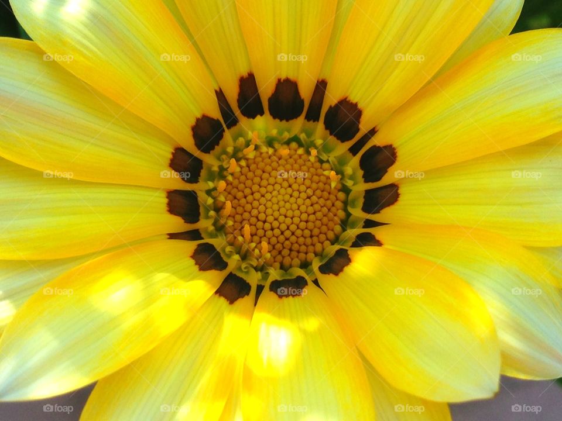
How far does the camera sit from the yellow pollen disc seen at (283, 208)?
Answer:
It's 12.7 centimeters away.
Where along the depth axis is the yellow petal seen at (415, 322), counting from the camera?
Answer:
Looks like 10.6 centimeters.
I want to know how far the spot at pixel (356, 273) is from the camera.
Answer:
It's about 11.6 centimeters away.
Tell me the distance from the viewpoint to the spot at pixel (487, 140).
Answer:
11.0 centimeters, roughly.
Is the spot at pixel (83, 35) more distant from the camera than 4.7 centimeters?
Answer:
yes
